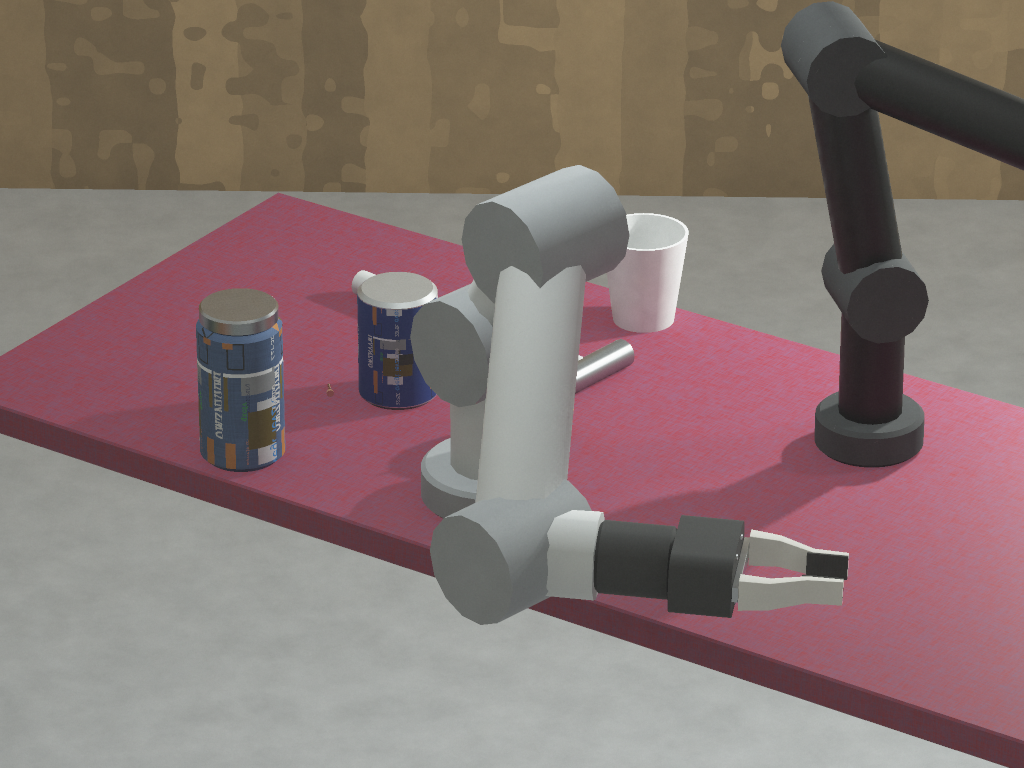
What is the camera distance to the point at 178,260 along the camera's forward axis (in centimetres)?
472.9

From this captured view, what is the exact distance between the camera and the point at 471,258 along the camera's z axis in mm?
4124

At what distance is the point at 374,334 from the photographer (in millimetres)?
4411

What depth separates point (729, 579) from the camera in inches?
155.99

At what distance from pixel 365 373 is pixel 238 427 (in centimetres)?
17.7

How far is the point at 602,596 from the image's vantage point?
413.4 cm

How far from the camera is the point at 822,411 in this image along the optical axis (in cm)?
436.5

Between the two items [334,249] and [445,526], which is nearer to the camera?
[445,526]

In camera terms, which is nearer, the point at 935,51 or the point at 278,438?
the point at 278,438

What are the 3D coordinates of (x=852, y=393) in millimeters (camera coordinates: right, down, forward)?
(307, 9, 4335)

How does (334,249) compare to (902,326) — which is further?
(334,249)

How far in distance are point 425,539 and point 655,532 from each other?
0.978 ft

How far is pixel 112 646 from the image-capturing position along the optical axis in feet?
18.885

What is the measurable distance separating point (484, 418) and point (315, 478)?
0.996 ft

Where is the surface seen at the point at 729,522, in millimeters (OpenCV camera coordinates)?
(182, 116, 4021)

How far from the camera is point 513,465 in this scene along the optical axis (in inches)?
158.25

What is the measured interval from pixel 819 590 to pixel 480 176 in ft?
9.742

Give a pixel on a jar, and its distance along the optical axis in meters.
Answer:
(240, 380), 4.287 meters
